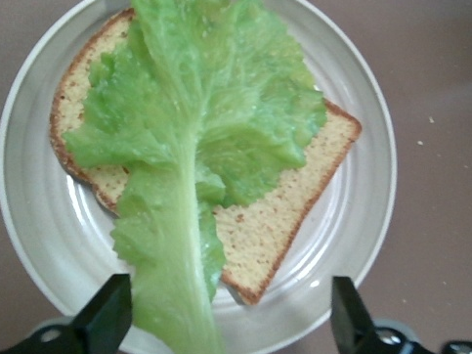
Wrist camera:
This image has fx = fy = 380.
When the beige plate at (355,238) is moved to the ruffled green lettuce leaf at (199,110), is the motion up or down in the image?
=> Up
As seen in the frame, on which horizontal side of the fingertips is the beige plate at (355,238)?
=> Right
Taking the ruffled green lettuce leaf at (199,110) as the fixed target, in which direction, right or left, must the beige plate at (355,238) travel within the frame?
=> Left
